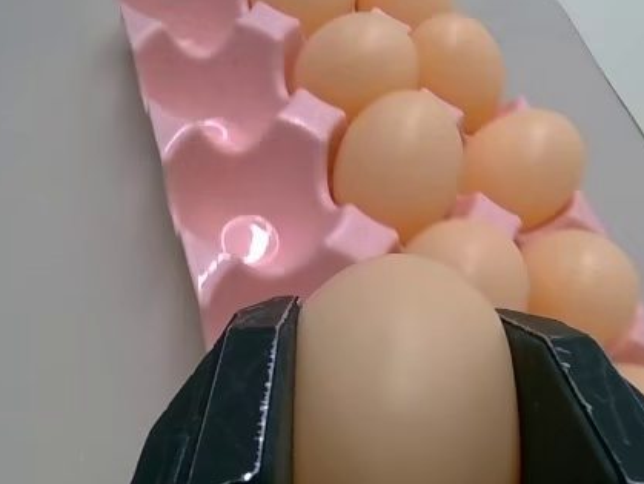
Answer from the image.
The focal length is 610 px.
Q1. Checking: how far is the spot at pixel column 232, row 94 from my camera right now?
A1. 21.6 cm

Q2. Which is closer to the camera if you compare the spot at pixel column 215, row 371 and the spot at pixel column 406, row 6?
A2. the spot at pixel column 215, row 371

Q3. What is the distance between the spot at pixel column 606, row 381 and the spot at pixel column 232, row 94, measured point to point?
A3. 17.5 cm

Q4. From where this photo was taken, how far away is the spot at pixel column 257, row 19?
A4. 21.2 cm

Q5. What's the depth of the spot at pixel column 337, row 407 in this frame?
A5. 7.8 cm

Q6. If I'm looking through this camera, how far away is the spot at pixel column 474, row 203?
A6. 18.9 cm

